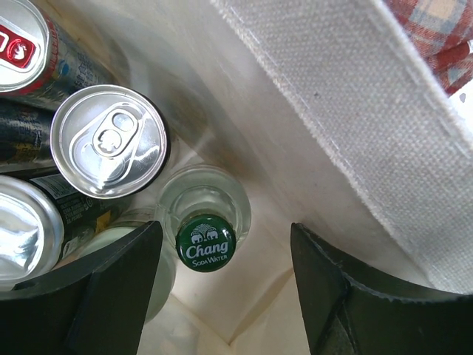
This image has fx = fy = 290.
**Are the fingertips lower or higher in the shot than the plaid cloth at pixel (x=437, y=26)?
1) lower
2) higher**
1) lower

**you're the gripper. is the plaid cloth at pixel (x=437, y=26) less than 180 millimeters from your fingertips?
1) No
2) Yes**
1) No

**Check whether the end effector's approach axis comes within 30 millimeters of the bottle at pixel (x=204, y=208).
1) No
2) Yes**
2) Yes

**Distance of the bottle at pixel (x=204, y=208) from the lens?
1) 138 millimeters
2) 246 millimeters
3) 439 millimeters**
1) 138 millimeters

